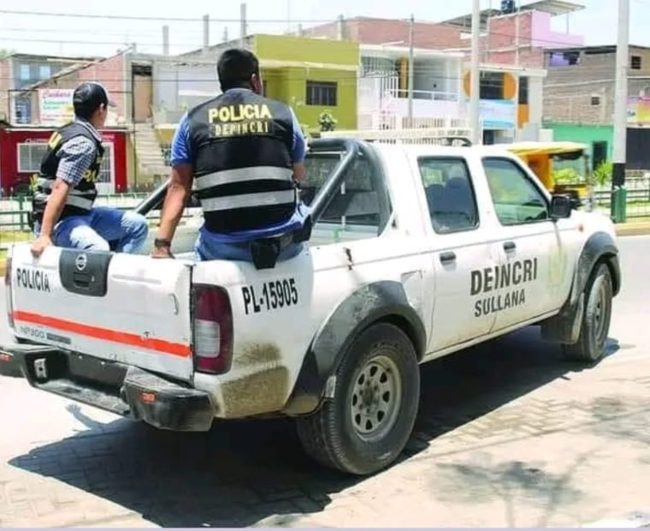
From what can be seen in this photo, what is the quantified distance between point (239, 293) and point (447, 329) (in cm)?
174

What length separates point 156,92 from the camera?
4284cm

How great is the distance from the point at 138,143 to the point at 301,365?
38766mm

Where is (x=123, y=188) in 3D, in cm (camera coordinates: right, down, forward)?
(-908, -345, 4081)

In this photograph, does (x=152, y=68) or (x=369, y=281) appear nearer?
(x=369, y=281)

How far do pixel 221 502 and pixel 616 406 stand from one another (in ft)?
9.58

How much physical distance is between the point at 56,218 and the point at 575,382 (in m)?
3.85

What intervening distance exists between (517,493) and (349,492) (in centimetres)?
82

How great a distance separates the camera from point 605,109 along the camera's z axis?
59.3 metres

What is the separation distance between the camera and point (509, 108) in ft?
164

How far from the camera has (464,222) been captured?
5.53 meters

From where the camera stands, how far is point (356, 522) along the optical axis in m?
4.10

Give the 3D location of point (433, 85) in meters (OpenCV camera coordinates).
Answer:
(5.83, -9.70, 48.78)

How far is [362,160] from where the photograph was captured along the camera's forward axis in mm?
5117

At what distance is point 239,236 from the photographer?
4055 mm

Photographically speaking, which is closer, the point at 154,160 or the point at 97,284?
the point at 97,284

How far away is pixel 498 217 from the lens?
19.1ft

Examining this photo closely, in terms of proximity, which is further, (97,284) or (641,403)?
(641,403)

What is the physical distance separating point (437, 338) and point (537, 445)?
0.83m

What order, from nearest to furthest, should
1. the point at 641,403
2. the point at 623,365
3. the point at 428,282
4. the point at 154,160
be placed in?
the point at 428,282 → the point at 641,403 → the point at 623,365 → the point at 154,160

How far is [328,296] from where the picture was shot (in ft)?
14.1

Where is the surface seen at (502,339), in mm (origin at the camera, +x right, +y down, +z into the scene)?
(1547, 645, 7895)

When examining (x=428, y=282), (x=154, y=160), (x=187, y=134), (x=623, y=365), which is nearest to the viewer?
(x=187, y=134)
